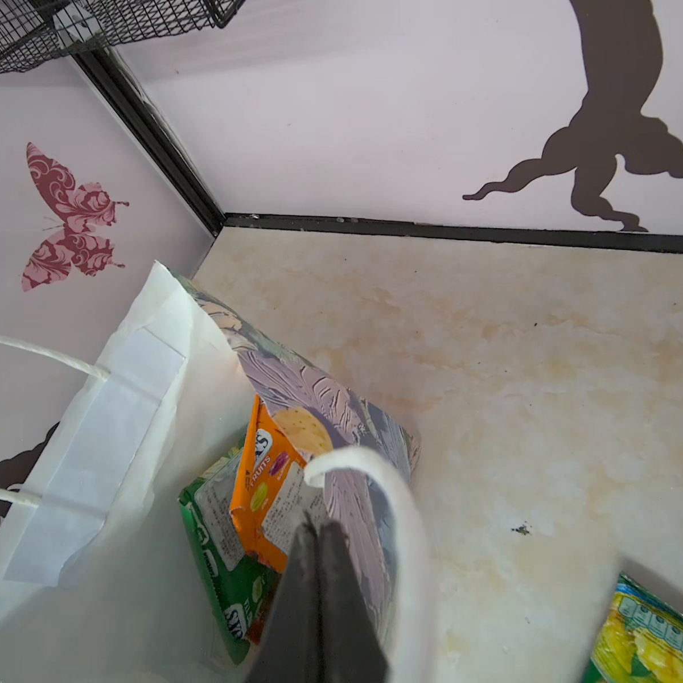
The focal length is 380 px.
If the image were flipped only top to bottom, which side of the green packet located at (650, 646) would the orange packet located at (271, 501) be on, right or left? left
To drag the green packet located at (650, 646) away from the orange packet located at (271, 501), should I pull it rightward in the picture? yes
